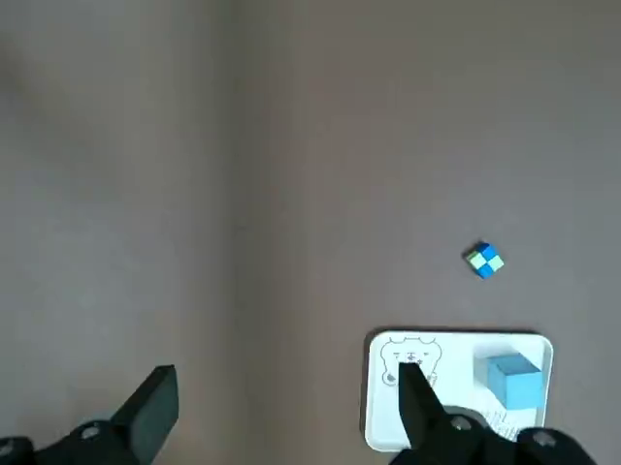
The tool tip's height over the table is 449 millimeters.
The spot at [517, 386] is 62 millimeters above the table.
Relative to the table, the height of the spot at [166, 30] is 0 millimeters.
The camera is 595 millimeters above the table.
